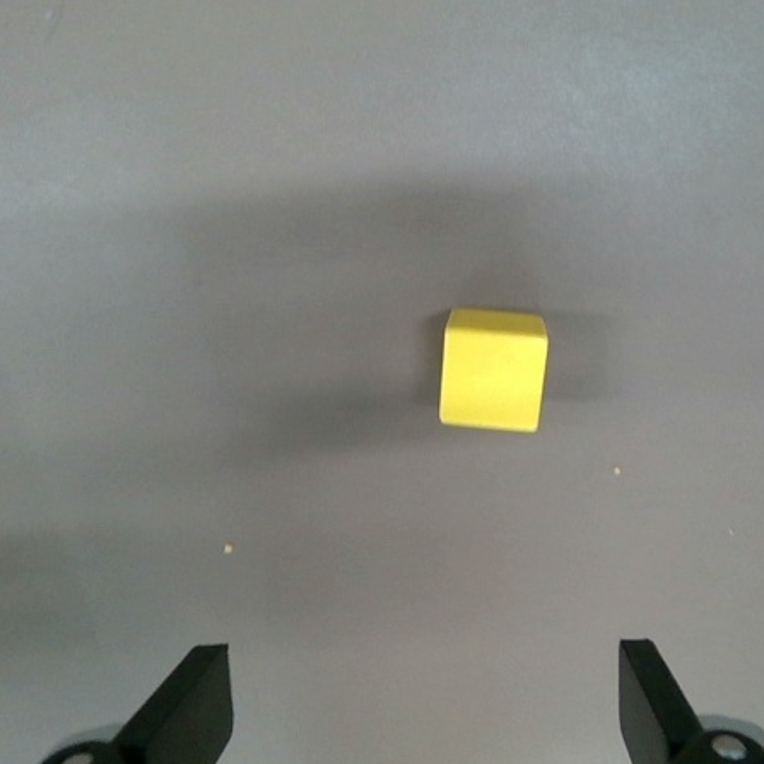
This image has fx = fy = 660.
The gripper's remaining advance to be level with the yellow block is 167 millimeters.
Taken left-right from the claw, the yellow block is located 26 millimeters to the right.
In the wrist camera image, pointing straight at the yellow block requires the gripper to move up.
